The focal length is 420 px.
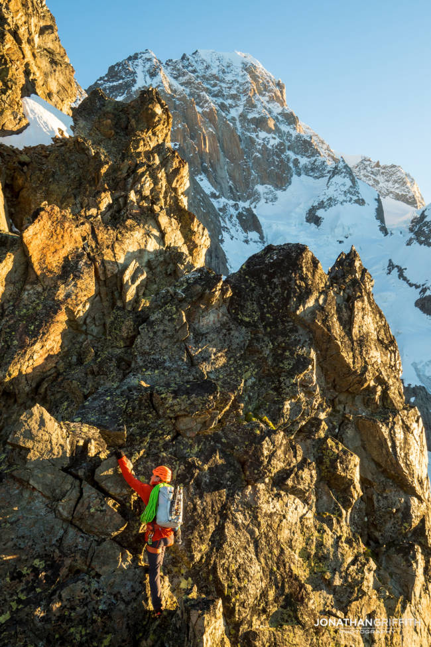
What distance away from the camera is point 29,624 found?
24.6ft

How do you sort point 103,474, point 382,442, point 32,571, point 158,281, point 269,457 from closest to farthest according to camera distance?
point 32,571, point 103,474, point 269,457, point 382,442, point 158,281

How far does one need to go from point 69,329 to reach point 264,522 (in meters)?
8.63

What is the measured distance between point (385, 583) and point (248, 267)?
35.8 ft

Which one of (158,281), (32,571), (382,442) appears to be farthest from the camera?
(158,281)

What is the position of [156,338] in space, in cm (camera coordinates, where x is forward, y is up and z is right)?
(1350, -47, -190)

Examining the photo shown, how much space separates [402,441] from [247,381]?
570 cm

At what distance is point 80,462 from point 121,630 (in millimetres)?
3392

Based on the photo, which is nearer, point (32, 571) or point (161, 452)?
point (32, 571)

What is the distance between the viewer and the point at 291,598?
395 inches

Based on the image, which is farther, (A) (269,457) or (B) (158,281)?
(B) (158,281)

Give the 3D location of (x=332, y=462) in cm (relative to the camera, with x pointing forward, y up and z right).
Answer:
(1248, -412, 347)

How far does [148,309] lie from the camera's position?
47.7 feet

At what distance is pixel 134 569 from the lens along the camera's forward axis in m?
8.73

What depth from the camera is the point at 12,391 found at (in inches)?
506

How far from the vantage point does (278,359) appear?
546 inches

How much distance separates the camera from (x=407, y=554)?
1248cm

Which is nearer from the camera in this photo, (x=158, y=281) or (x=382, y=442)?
(x=382, y=442)

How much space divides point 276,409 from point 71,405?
6.20 m

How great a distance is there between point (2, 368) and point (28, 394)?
1116mm

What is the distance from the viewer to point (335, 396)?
14.6 meters

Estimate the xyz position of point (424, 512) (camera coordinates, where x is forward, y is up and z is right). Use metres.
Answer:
(13.61, -6.10, 6.75)

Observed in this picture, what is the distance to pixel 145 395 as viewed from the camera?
1177 cm
